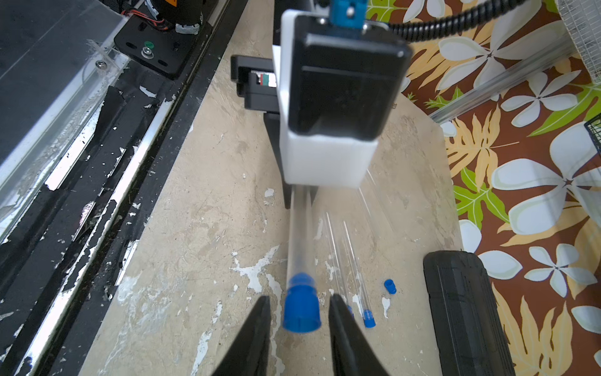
**Question:** quick check: the spot at x=335, y=267 or the spot at x=136, y=258 closer to cam?
**Answer:** The spot at x=136, y=258.

**Question:** quick check: the spot at x=93, y=23 or the spot at x=392, y=278 closer to cam?
**Answer:** The spot at x=93, y=23.

**Question:** quick check: the spot at x=319, y=267 or the spot at x=131, y=309 closer to cam?
**Answer:** The spot at x=131, y=309.

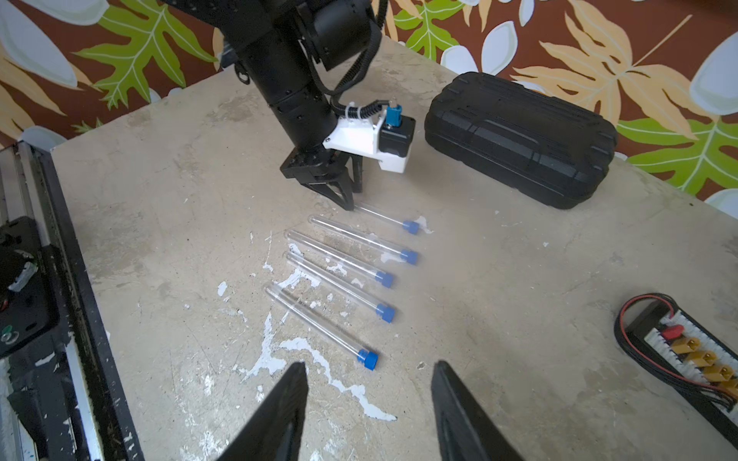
**Question:** quick check: the spot at x=293, y=176 or the spot at x=491, y=108 closer to cam?
**Answer:** The spot at x=293, y=176.

**Question:** quick check: the spot at x=486, y=87 or the spot at x=272, y=259 closer to cam?
**Answer:** The spot at x=272, y=259.

**Question:** quick check: the spot at x=107, y=141 or the spot at x=203, y=363 closer to cam?
**Answer:** The spot at x=203, y=363.

